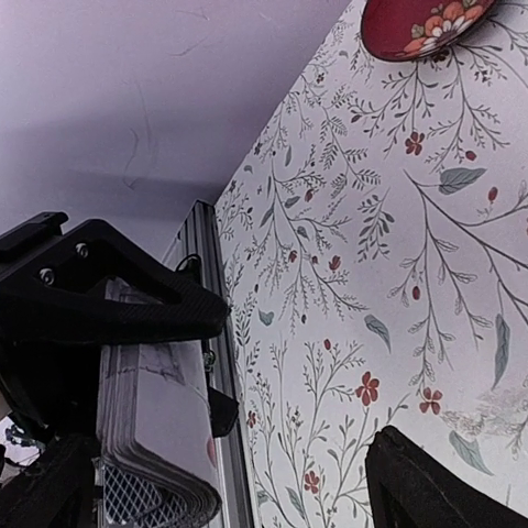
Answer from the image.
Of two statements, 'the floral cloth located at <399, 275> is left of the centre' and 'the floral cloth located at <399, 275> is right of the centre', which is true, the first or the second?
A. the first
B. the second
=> B
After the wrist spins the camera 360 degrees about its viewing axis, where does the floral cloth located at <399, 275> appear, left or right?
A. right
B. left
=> A
